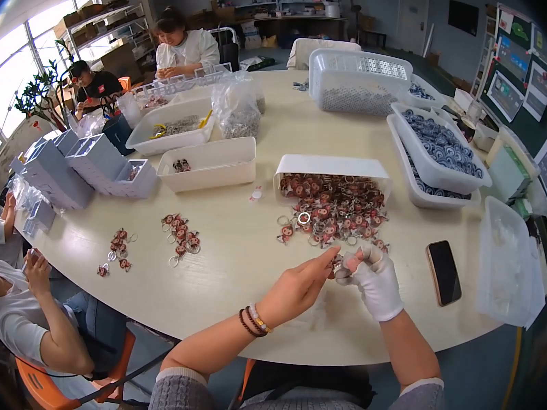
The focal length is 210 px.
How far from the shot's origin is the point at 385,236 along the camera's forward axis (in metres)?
0.411

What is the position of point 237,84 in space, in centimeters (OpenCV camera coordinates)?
(-10.5, -35.6, 54.4)

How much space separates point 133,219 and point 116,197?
0.499 feet

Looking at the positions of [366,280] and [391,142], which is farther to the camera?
[391,142]

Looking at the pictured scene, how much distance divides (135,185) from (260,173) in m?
0.346

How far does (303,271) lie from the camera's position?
10.65 inches

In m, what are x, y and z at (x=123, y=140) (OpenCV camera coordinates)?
(-0.550, -0.235, 0.602)

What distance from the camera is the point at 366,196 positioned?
1.446 feet

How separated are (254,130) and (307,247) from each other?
373 millimetres

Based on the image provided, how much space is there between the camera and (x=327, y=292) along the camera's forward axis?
357 millimetres

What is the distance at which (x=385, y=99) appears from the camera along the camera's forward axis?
57.5cm

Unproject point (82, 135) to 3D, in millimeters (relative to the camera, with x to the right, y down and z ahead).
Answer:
(-852, -309, 608)

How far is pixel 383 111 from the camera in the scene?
2.083ft

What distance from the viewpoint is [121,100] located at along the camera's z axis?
569 mm

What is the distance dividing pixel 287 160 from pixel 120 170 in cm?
47.6

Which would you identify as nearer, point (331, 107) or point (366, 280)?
point (366, 280)

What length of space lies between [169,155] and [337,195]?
45.2 centimetres

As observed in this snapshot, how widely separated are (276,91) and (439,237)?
787mm

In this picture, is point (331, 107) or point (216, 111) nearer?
point (216, 111)

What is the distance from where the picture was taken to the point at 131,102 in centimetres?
59.7

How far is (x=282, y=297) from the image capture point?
264mm
